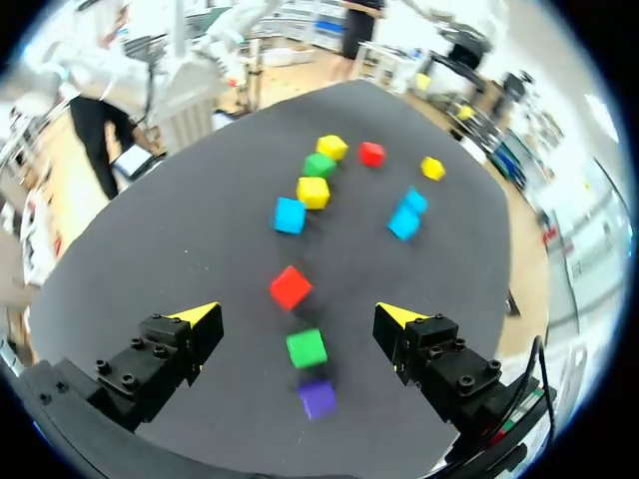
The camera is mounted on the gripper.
From where the camera sits, is the yellow cube @ (314, 194) closer or farther than the green cube @ (307, 351)?
farther

Which vertical direction in the frame gets the yellow cube @ (314, 194) over to the green cube @ (307, 351)?
down

From this view, does the red cube @ (290, 288) appear wider than 3.5in? True or false?
false

